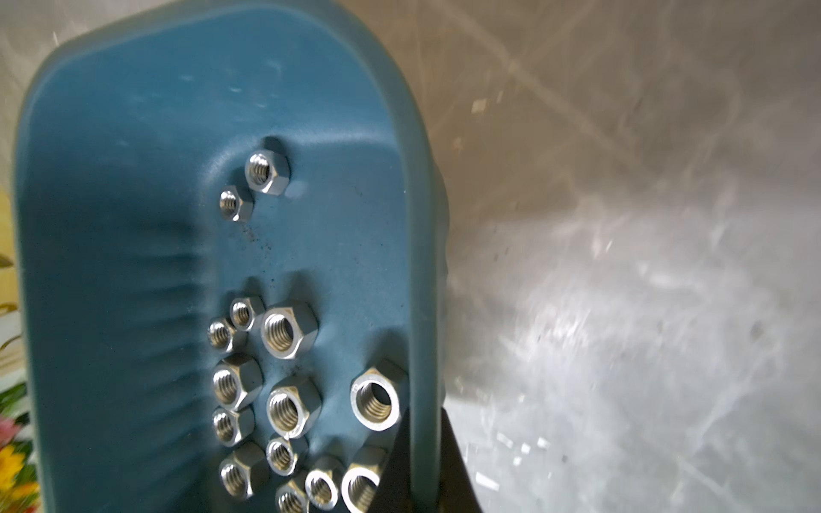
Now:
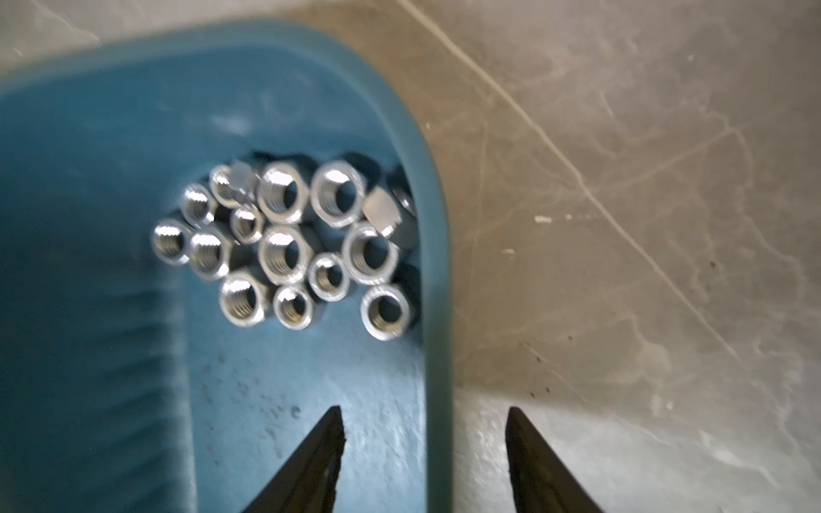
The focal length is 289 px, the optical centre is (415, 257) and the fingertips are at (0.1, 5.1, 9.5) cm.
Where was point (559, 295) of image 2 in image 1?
[503, 171]
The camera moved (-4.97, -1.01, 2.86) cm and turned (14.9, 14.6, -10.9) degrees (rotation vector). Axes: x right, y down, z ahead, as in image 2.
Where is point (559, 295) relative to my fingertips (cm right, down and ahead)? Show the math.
Match in image 1: (503, 171)
Lens distortion: small
With the camera's turn undone = (503, 171) rotated by (-14.9, -14.6, 10.9) degrees = (432, 260)
Parallax in x = 432 - 559 = -127 px
Pixels from centre = 432 - 415 = 17 px
Depth = (focal length * move right - pixels from centre * move ahead) / parallax = (289 * (-4.97) - 17 * 2.86) / (-127) = (-1436.33 - 48.62) / (-127) = -1484.95 / (-127) = 11.7 cm
Right of the camera = (x - centre x) * depth / focal length = (559 - 415) * 11.7 / 289 = 5.8 cm
Down from the camera = (y - centre y) * depth / focal length = (295 - 257) * 11.7 / 289 = 1.5 cm
Offset = (right, down, depth) - fingertips = (5.8, 1.5, 11.7) - (0.1, 5.1, 9.5) = (5.7, -3.6, 2.2) cm
Between the fingers? no
